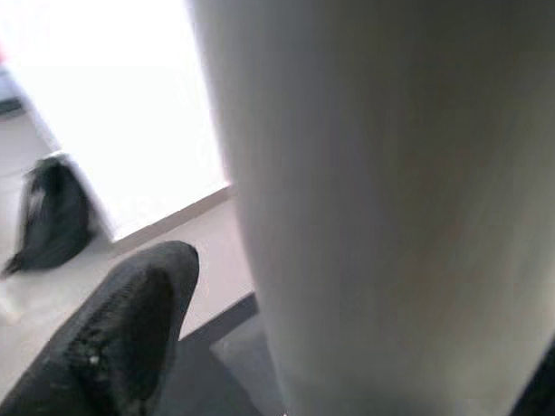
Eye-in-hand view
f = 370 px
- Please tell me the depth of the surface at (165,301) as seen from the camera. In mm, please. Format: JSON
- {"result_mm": 76}
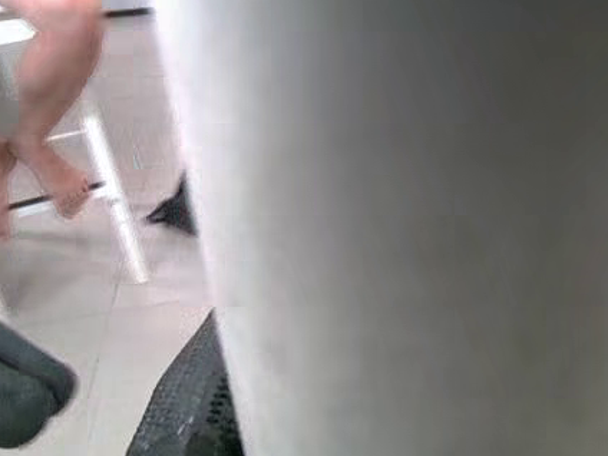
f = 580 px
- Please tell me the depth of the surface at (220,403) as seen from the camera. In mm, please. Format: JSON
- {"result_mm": 69}
